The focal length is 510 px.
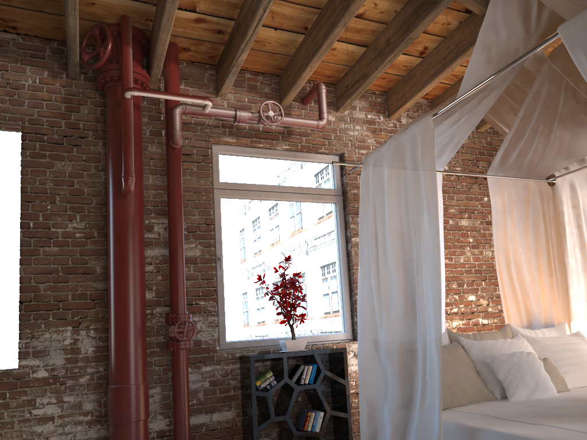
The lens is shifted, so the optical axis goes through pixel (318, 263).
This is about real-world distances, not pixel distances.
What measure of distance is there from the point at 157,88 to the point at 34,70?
0.90 meters

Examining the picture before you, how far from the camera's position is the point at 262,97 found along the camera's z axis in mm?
4609

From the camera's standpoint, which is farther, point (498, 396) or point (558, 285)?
point (558, 285)

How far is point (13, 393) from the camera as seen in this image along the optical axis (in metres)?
3.48

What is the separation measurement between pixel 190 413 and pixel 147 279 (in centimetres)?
110

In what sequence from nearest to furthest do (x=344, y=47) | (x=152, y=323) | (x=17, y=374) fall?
(x=17, y=374), (x=152, y=323), (x=344, y=47)

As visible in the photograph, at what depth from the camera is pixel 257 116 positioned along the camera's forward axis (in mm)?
4127

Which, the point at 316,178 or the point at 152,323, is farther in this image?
the point at 316,178

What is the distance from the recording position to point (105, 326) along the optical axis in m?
3.79

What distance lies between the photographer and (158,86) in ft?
13.9

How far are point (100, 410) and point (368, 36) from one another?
362cm

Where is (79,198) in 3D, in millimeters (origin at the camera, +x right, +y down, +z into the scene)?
(-1817, -496, 3844)

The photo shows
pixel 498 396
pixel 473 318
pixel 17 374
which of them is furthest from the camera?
pixel 473 318

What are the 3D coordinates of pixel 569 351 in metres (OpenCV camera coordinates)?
(1.77, 0.62, 3.57)

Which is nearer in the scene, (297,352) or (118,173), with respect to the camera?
(118,173)

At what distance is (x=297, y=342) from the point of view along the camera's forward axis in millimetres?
4122

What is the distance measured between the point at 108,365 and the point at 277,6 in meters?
2.95

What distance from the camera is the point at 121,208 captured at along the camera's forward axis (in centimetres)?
366

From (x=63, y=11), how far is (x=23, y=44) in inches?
19.1

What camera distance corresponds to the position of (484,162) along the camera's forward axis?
5.65 m

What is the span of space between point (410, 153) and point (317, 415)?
228 centimetres

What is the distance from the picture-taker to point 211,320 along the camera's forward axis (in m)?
4.12

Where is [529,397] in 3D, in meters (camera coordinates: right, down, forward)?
(1.29, 0.81, 3.08)
